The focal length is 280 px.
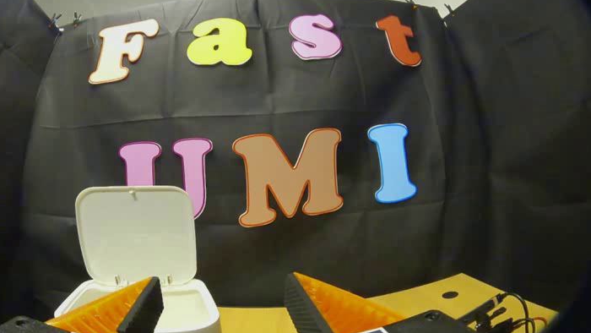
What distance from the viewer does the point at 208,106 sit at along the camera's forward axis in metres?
0.77

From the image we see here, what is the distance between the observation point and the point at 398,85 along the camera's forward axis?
0.84 meters

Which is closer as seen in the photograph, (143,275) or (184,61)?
(143,275)

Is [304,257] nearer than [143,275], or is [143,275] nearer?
[143,275]

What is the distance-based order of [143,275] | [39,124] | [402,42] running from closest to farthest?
[143,275]
[39,124]
[402,42]

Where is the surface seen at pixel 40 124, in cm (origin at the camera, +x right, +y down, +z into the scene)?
(-88.8, -15.7, 61.1)

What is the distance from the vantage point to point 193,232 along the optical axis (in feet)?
1.26

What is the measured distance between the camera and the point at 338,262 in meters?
0.75

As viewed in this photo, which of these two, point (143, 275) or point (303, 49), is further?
point (303, 49)

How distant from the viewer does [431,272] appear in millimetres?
775

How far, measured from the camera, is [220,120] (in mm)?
763

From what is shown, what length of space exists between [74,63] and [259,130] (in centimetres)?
78.9

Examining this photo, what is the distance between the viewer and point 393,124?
2.658 feet

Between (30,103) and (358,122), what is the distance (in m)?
1.14

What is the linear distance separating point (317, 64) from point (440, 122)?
0.48 m

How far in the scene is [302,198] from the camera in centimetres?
77.2

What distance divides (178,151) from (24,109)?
612mm

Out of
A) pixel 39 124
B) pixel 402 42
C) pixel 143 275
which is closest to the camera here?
pixel 143 275

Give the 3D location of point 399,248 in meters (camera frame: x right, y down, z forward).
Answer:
(0.343, 0.289, 0.767)

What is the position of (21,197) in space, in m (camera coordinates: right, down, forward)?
(-0.880, 0.148, 0.527)

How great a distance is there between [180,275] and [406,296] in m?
0.67

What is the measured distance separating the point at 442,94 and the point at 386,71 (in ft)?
0.76

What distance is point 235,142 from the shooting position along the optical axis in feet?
2.48
